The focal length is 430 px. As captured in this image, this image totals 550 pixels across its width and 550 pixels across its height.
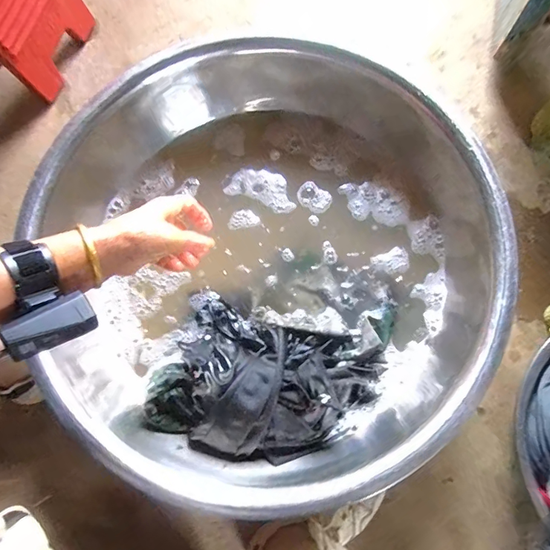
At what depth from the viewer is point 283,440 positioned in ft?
1.903

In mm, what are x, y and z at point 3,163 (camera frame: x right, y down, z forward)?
(-501, -206, 789)

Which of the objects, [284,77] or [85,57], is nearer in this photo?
[284,77]

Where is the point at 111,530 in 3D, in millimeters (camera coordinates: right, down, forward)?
(-255, 398, 665)

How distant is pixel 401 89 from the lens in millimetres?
633

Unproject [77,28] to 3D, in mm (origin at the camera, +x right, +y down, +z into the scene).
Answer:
(-384, -479, 829)

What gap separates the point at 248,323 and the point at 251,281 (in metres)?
0.067

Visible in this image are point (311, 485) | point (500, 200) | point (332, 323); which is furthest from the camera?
point (332, 323)

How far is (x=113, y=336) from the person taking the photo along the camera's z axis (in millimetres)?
659

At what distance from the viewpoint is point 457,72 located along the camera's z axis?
2.708ft

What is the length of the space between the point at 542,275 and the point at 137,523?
77.9 centimetres

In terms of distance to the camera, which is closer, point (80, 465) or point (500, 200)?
point (500, 200)

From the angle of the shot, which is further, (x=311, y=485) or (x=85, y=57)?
(x=85, y=57)

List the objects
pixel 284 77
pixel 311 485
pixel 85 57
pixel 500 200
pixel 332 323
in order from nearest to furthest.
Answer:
pixel 311 485 → pixel 500 200 → pixel 332 323 → pixel 284 77 → pixel 85 57

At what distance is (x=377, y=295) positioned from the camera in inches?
25.87

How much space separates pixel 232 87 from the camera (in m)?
0.700

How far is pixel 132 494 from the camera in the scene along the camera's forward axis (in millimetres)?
680

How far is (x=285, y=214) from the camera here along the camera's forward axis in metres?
0.696

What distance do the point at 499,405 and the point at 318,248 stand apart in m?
0.386

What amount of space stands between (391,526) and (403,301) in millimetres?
348

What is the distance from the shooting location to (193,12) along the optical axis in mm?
890

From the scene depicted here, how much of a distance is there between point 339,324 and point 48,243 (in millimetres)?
415

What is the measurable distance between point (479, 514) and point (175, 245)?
61.3 cm
